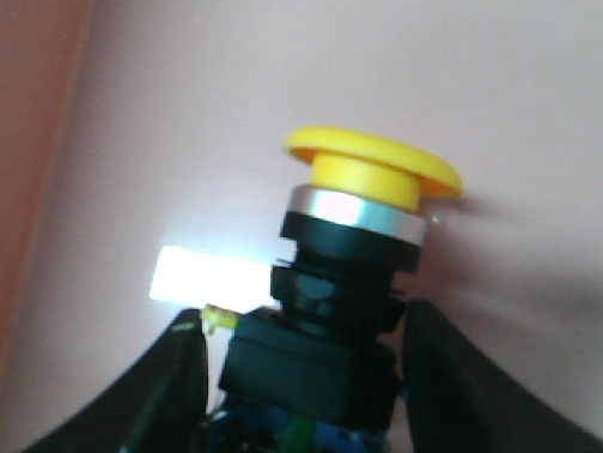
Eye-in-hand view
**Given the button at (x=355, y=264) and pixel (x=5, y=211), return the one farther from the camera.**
The farther one is pixel (x=5, y=211).

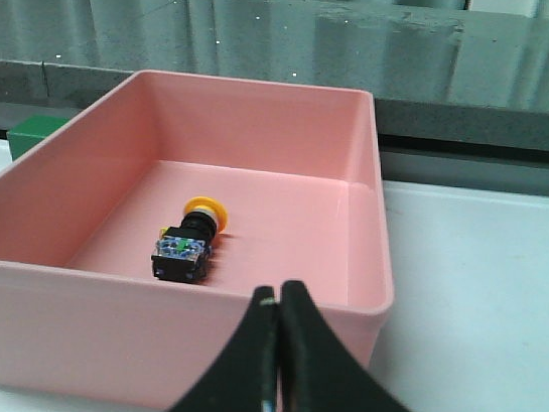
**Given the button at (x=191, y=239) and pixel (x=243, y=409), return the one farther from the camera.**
The farther one is the button at (x=191, y=239).

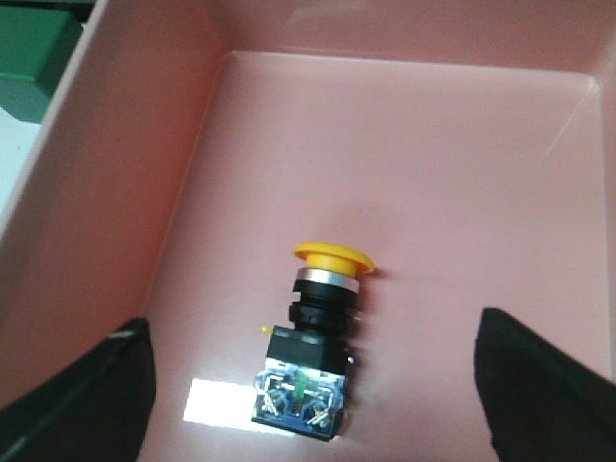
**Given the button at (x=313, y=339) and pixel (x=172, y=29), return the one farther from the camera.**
The farther one is pixel (x=172, y=29).

